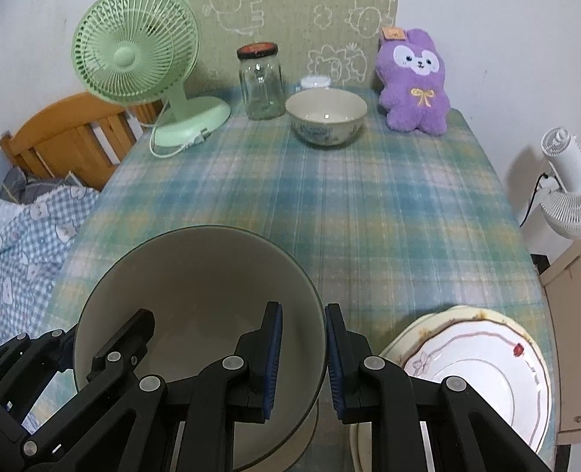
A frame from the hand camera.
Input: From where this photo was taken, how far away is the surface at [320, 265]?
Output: 0.291 m
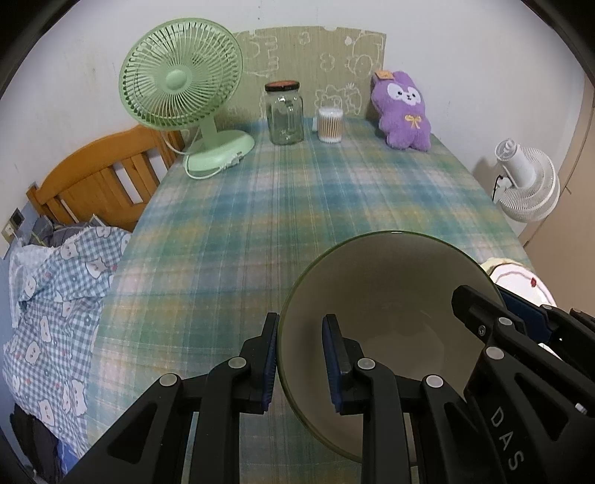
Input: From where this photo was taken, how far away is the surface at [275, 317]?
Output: 0.111 m
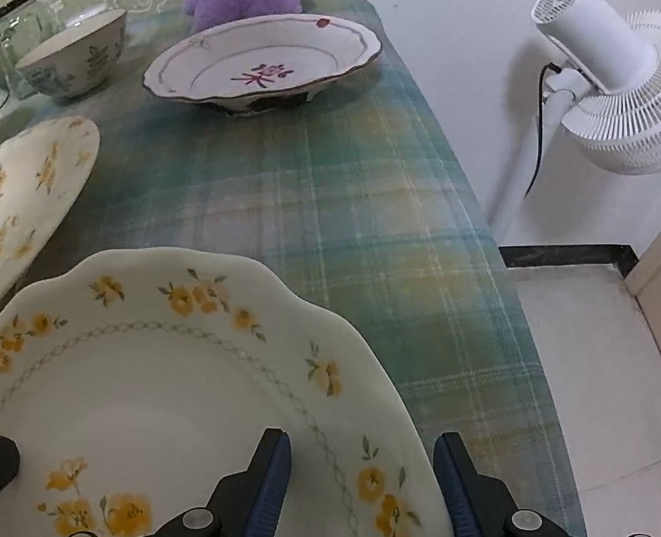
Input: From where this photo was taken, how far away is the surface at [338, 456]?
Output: 0.108 m
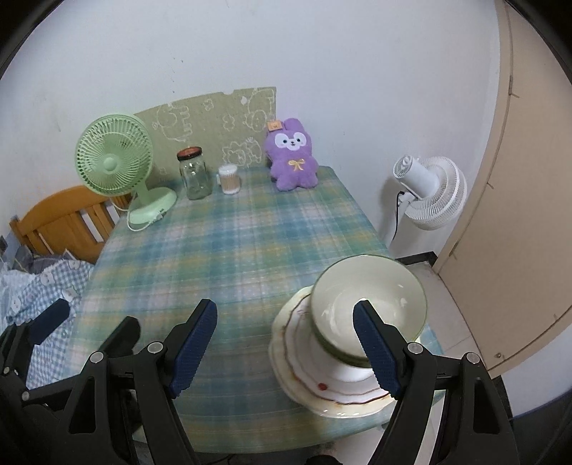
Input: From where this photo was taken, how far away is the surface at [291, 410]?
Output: 0.231 m
